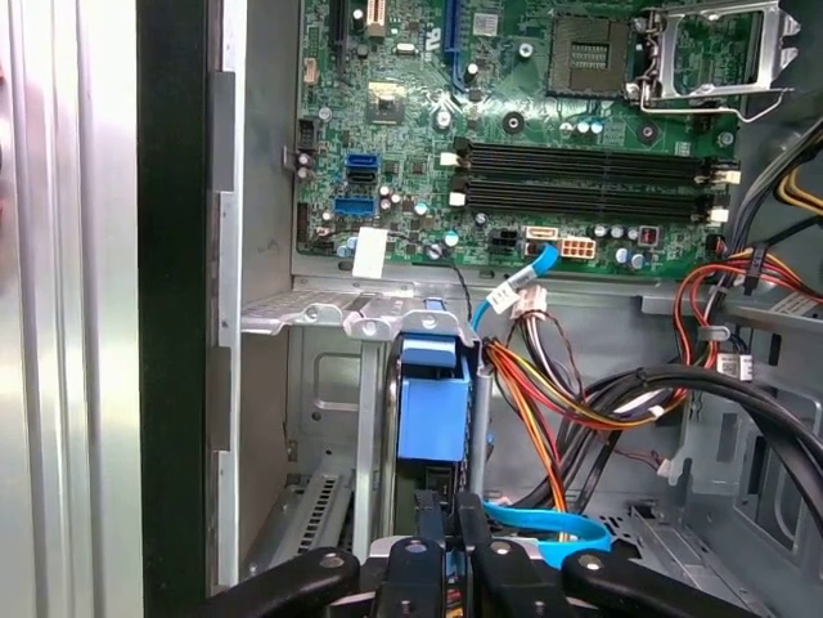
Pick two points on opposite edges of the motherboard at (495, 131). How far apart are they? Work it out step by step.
Real size ≈ 24.0 cm
Opposite edges: (299, 123), (735, 142)
Apparent size = sqrt((735 - 299)^2 + (142 - 123)^2) = 436 px
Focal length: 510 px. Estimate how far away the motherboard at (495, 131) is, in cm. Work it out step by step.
Distance = focal length * real size / apparent size = 510 * 24.0 / 436 = 28.1 cm
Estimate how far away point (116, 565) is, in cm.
34.3
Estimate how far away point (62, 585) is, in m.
0.345
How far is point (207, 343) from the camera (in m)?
0.144
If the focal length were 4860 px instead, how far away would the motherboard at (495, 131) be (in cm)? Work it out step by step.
Distance = focal length * real size / apparent size = 4860 * 24.0 / 436 = 267.5 cm
